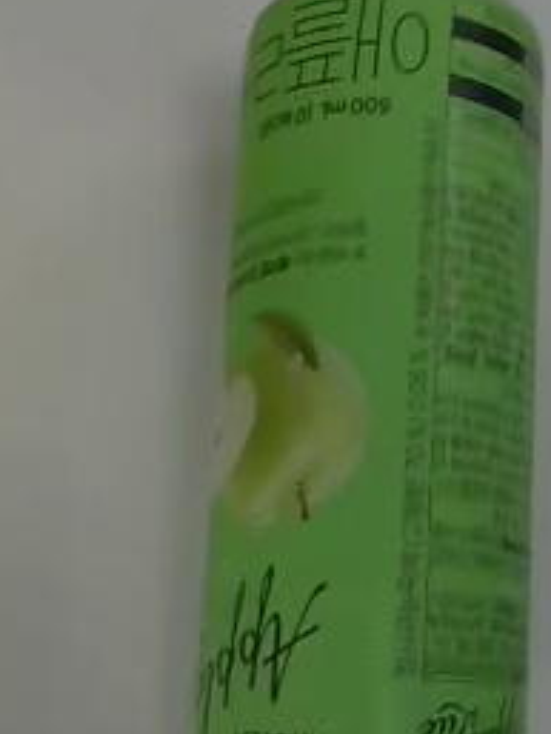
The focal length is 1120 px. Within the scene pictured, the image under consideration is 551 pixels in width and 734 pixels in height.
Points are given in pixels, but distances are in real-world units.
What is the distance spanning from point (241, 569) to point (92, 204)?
12.0 centimetres

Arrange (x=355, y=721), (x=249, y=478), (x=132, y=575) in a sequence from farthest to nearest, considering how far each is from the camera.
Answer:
1. (x=132, y=575)
2. (x=249, y=478)
3. (x=355, y=721)

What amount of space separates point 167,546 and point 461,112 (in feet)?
0.370

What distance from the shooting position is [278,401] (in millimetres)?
201

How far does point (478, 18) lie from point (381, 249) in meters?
0.051

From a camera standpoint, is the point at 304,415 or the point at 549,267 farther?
the point at 549,267

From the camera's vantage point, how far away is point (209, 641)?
0.656ft

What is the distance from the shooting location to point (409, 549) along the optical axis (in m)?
0.187

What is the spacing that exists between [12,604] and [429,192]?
0.428 feet

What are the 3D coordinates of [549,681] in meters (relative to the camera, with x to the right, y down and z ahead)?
(0.059, 0.068, 0.236)

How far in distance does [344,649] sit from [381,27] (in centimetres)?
11.4

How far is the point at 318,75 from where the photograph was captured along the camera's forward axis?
217mm

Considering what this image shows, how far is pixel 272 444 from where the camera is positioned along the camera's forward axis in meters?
0.199

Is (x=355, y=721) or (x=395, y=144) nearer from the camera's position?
(x=355, y=721)

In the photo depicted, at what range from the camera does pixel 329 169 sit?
0.689 ft

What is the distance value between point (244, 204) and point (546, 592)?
10.5 centimetres

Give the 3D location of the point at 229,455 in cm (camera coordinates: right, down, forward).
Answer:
(-0.8, 1.7, 20.7)

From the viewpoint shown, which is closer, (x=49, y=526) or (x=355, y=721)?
(x=355, y=721)

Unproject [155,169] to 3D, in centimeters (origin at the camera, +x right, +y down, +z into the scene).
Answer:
(-2.9, -4.8, 28.3)

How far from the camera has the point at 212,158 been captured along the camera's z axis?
282 mm

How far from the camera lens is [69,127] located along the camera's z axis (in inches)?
11.37

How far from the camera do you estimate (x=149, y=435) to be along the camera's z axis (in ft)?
0.858

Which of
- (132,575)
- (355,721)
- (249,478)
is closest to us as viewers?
(355,721)
